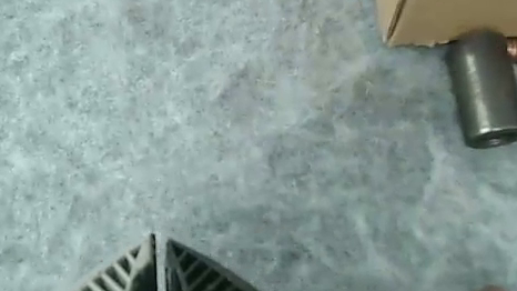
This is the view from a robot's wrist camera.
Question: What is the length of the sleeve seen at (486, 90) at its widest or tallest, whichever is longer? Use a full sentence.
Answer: The longest measurement of the sleeve seen at (486, 90) is around 3.6 cm.

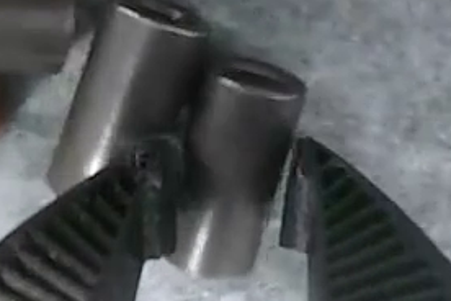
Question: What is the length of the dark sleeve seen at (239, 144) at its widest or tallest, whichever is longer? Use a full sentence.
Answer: The longest measurement of the dark sleeve seen at (239, 144) is around 3.6 cm.

